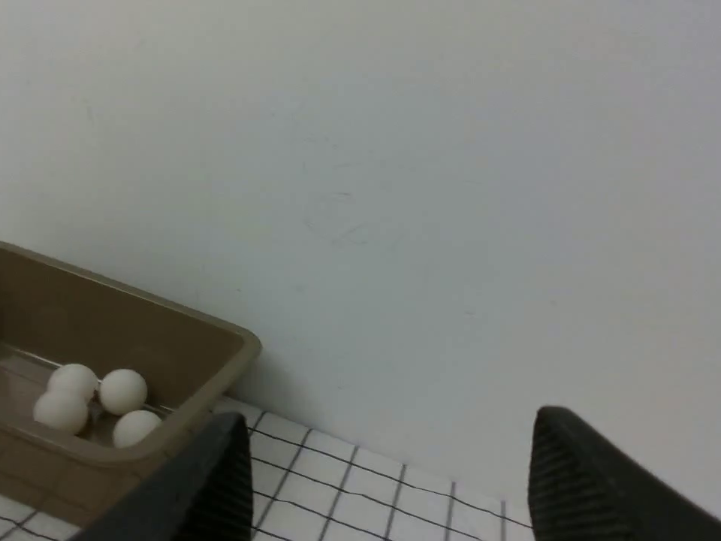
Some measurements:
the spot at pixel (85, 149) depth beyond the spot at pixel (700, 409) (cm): 7.7
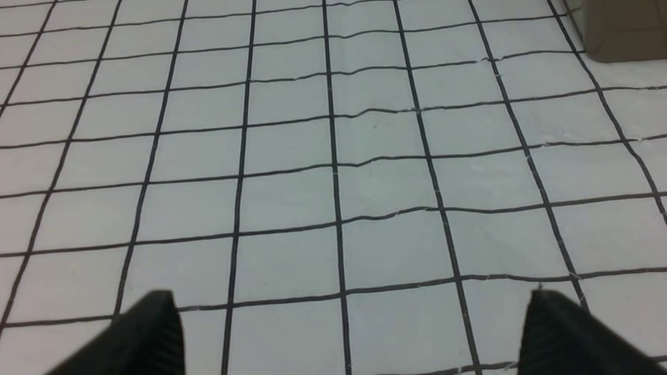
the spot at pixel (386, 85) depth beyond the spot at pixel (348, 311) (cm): 10.7
